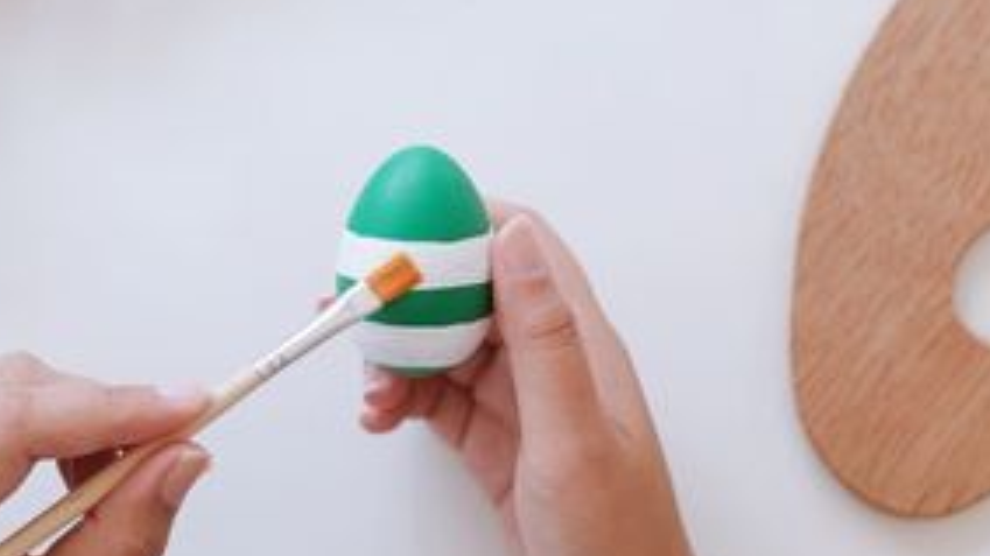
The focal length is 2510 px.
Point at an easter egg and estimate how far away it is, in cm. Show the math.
Position in the image: (439, 253)
Edge pixels: (414, 148), (428, 372)
Apparent size = sqrt((428 - 414)^2 + (372 - 148)^2) = 224 px
Real size: about 5.8 cm
Depth = focal length * real size / apparent size = 2510 * 5.8 / 224 = 65.0 cm
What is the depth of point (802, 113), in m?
0.737
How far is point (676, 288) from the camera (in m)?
0.738
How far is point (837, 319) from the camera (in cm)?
73.0
